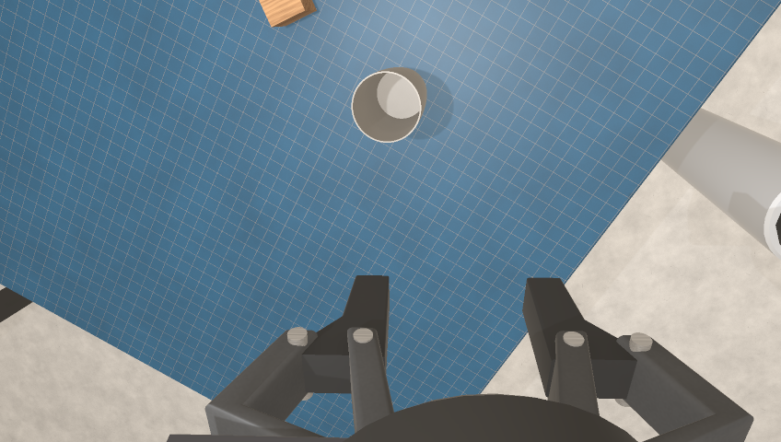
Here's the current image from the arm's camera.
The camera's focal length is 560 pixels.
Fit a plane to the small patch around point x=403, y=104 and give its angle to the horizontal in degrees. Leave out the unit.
0
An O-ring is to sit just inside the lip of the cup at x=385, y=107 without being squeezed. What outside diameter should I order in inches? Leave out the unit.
2
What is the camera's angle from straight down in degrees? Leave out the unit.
22
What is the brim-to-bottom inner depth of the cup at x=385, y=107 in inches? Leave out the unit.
3
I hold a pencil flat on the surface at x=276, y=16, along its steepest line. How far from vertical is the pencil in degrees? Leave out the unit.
90
